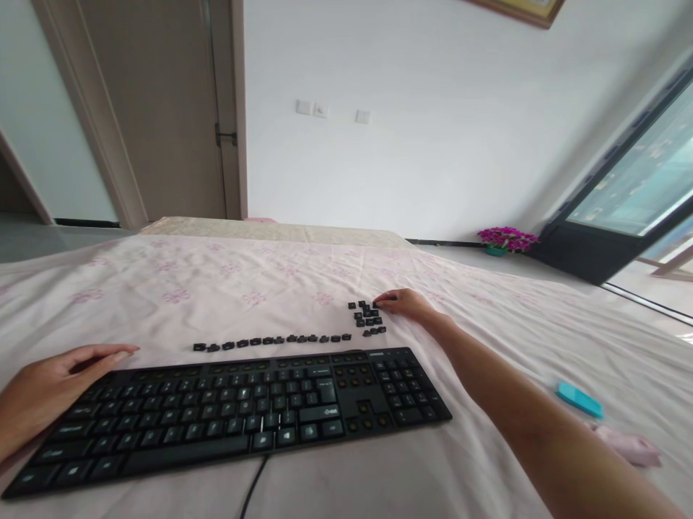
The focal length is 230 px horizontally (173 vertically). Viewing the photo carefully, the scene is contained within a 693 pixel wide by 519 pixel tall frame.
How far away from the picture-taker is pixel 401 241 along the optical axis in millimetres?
1002

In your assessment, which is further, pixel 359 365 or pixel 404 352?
pixel 404 352

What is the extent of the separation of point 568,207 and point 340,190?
89.75 inches

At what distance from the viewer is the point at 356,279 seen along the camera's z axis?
0.620 meters

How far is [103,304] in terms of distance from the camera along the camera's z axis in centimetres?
39.0

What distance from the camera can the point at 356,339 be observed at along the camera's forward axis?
0.411 m

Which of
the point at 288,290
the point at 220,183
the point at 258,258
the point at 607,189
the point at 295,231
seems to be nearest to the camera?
the point at 288,290

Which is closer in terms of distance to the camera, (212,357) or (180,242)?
(212,357)

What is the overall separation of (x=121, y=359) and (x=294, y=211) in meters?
1.603

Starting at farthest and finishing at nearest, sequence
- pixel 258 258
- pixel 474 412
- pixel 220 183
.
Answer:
pixel 220 183 → pixel 258 258 → pixel 474 412

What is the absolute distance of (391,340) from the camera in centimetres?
42.5

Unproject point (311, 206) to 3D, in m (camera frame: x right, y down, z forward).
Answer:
(-0.280, -0.554, 1.745)

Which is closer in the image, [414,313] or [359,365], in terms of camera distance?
[359,365]

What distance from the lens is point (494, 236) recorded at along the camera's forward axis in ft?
7.940

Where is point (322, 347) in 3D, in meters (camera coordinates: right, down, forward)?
(-0.040, 0.194, 0.378)

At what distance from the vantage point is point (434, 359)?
40.2 cm

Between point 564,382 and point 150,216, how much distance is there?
8.525ft

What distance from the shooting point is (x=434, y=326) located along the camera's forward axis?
0.385 meters

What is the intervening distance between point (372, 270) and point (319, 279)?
0.185 meters

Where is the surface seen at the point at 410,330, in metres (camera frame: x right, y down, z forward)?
(0.126, 0.187, 0.462)

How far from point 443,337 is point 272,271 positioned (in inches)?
16.91

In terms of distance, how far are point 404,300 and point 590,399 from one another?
1.107ft

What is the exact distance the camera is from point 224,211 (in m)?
1.942
